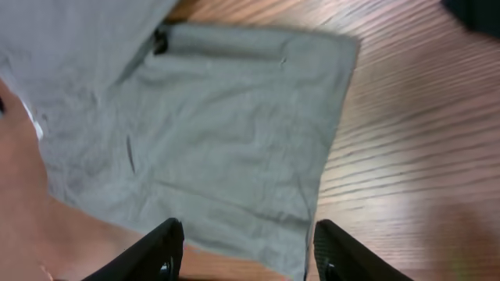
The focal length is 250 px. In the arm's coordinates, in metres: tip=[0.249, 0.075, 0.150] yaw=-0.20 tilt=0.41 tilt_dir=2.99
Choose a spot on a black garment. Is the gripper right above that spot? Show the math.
Black garment: at (483, 14)
Where the gripper would land: (320, 107)
Gap right in the image ≈ 0.091 m
Gap up in the image ≈ 0.077 m
Image right, in the arm's axes = (cos(yaw), sin(yaw)) = (cos(-0.20), sin(-0.20)) = (0.980, -0.199)
Image up, in the arm's axes = (-sin(yaw), cos(yaw)) = (0.199, 0.980)
Move = gap right × image right + gap up × image up = 0.091 × (0.980, -0.199) + 0.077 × (0.199, 0.980) = (0.105, 0.057) m
Target = tip + move = (0.249, 0.075) + (0.105, 0.057) = (0.354, 0.132) m
Distance to move = √(0.105² + 0.057²) = 0.119 m
Lined up (within 0.02 m)? 0.119 ≥ 0.02, so no
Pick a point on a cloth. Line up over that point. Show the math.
Cloth: at (190, 129)
Where the gripper would land: (320, 107)
Gap right in the image ≈ -0.148 m
Gap up in the image ≈ -0.049 m
Image right, in the arm's axes = (cos(yaw), sin(yaw)) = (cos(-0.20), sin(-0.20)) = (0.980, -0.199)
Image up, in the arm's axes = (-sin(yaw), cos(yaw)) = (0.199, 0.980)
Move = gap right × image right + gap up × image up = -0.148 × (0.980, -0.199) + (-0.049) × (0.199, 0.980) = (-0.155, -0.019) m
Target = tip + move = (0.249, 0.075) + (-0.155, -0.019) = (0.094, 0.056) m
Distance to move = √((-0.155)² + (-0.019)²) = 0.156 m
Lined up before the move (within 0.02 m)? 0.156 ≥ 0.02, so no
